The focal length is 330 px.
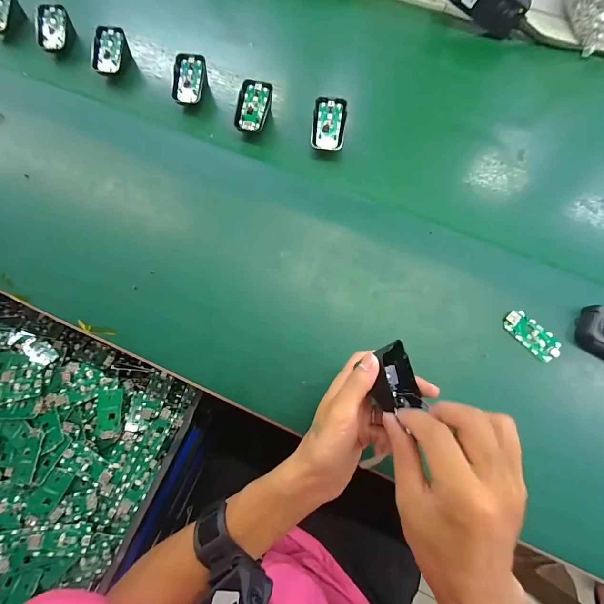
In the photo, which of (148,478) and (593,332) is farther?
(148,478)

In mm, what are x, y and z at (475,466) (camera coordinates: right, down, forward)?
(107, 101, 201)

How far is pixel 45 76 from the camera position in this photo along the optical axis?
1.708ft

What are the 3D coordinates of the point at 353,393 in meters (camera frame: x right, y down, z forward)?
(0.042, 0.074, 0.263)

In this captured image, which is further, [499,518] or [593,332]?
[593,332]

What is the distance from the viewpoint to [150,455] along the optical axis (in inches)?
16.92

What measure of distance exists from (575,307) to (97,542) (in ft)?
2.071

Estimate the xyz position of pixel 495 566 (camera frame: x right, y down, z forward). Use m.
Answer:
(0.116, 0.158, 0.195)

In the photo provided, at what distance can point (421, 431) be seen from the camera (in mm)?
217

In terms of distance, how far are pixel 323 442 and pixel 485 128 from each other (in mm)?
755

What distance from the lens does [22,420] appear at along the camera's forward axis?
43.0 centimetres

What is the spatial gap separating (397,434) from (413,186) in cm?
71.7

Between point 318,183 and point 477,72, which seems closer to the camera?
point 318,183

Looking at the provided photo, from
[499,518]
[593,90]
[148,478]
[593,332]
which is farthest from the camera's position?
[593,90]

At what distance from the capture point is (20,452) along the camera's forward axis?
417 millimetres

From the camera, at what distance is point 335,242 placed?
0.400m

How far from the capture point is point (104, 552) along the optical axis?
39.0 cm

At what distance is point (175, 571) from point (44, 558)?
8.62 inches

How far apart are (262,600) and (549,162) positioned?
89.8 centimetres

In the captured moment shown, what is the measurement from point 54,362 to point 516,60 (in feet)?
2.991

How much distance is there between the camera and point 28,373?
0.447 metres

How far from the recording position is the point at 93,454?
1.364 feet

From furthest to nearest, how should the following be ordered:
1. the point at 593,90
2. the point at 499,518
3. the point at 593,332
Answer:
the point at 593,90, the point at 593,332, the point at 499,518
